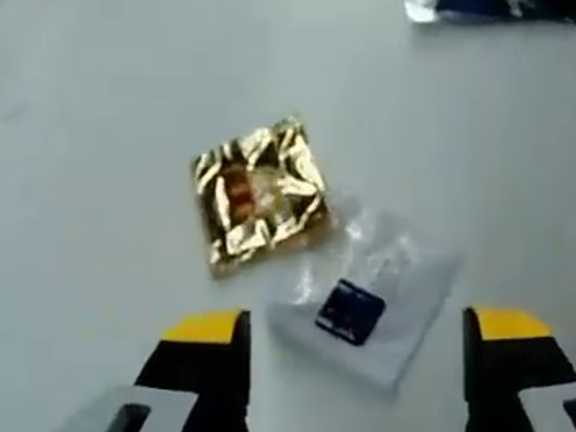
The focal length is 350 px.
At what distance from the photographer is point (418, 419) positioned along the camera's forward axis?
0.116m

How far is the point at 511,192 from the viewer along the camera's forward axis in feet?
0.405

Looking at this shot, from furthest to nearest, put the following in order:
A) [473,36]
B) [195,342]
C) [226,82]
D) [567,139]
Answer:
[226,82], [473,36], [567,139], [195,342]

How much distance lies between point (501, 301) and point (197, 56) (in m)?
0.212

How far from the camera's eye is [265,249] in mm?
152

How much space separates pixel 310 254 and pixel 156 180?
9.5 centimetres

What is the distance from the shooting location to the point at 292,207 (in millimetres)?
153

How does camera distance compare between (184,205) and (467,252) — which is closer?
(467,252)

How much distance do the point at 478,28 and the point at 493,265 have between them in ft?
0.407

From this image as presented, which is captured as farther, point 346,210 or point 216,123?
point 216,123

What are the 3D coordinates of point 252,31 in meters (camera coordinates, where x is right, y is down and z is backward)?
(-0.025, -0.109, -0.189)

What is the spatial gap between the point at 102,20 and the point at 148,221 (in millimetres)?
226

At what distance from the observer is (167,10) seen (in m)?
0.225

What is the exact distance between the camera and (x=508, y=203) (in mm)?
123

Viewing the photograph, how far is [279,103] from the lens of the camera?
16.9cm

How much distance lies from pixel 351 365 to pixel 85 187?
18.8cm

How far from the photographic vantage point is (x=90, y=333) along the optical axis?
0.174 meters

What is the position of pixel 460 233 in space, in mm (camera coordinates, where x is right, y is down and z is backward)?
(69, 9, -128)

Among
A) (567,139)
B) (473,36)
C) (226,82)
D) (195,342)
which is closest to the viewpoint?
(195,342)

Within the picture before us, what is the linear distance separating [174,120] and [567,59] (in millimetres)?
223

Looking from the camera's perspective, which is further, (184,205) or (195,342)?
(184,205)

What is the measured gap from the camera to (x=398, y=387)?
121 millimetres

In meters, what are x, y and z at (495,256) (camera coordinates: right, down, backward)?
(0.081, 0.019, -0.121)
